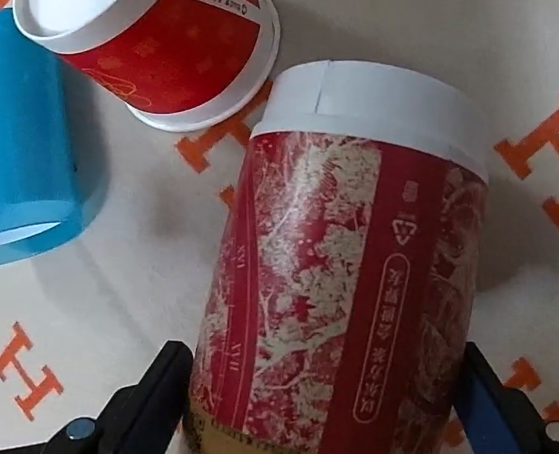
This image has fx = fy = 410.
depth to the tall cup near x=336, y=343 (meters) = 0.078
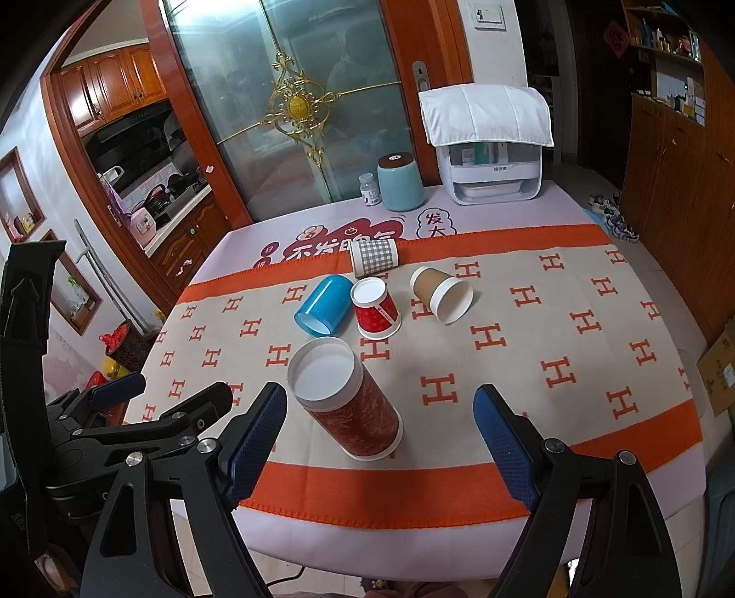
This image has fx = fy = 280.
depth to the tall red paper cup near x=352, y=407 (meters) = 0.235
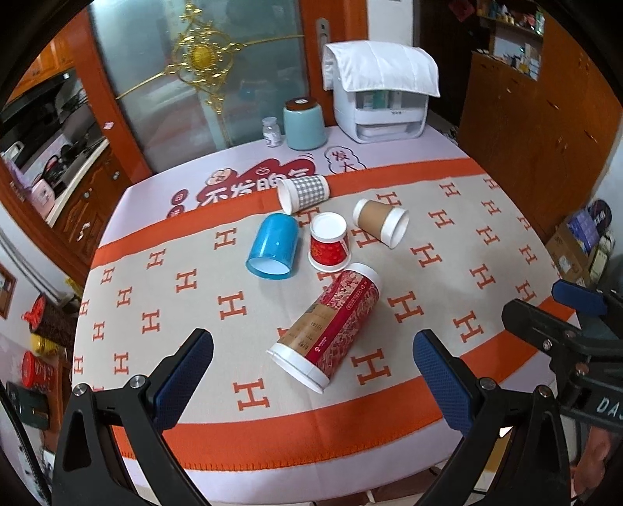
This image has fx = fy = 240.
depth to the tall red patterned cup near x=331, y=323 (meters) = 0.276
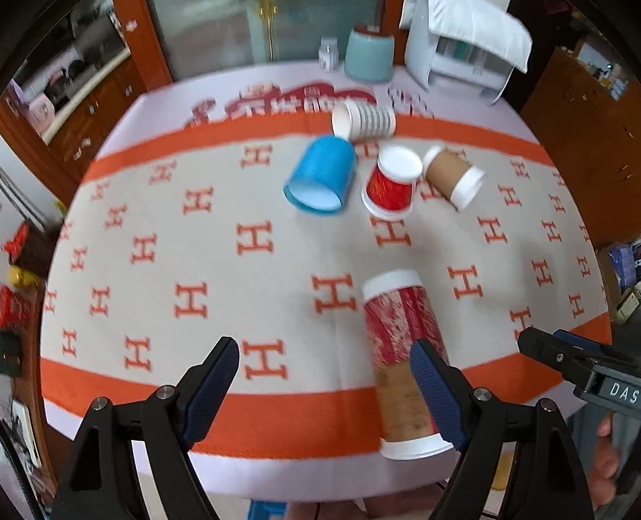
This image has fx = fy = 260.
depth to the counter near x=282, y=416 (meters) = 0.236
